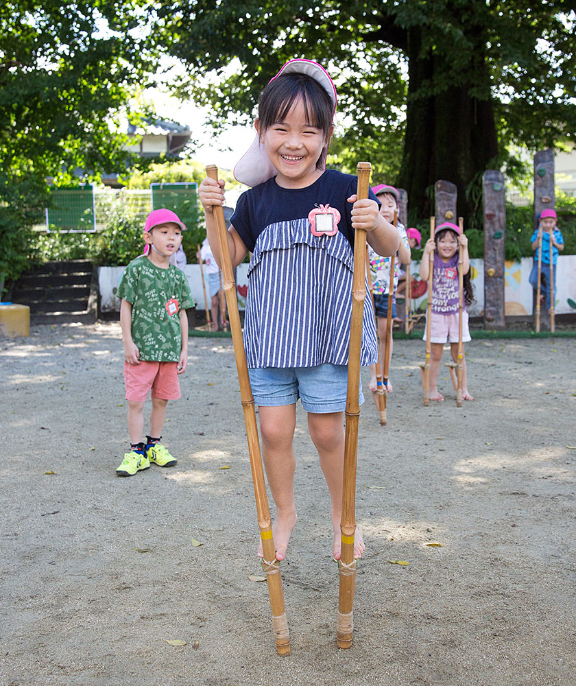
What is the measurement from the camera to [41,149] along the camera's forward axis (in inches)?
639

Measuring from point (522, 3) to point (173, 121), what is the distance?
1507 centimetres

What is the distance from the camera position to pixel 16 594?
3141 mm

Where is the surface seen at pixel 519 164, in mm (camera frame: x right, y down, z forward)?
(5692, -4376, 18625)

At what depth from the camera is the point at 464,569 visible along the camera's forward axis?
329 cm

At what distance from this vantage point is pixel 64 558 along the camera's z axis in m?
3.52

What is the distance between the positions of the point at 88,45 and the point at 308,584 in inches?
563

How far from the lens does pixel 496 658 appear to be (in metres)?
2.57

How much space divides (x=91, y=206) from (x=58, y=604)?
56.8ft

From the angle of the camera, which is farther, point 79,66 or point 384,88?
point 384,88

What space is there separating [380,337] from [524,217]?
32.3 feet

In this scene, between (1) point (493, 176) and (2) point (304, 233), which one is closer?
(2) point (304, 233)

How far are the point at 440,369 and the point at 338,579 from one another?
21.3 feet

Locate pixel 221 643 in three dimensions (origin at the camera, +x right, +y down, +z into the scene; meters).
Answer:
(-0.24, 1.08, 2.72)

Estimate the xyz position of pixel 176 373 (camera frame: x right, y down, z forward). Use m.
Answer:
(-0.76, 0.21, 5.18)

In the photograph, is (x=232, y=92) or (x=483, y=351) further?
(x=232, y=92)

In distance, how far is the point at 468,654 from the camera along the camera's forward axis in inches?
102

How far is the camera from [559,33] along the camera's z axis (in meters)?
15.5

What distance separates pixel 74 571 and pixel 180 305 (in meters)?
2.29

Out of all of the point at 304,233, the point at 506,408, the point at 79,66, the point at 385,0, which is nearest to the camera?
the point at 304,233

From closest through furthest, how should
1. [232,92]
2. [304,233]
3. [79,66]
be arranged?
[304,233]
[79,66]
[232,92]

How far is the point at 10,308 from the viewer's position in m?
13.5

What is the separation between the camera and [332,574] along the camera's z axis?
131 inches
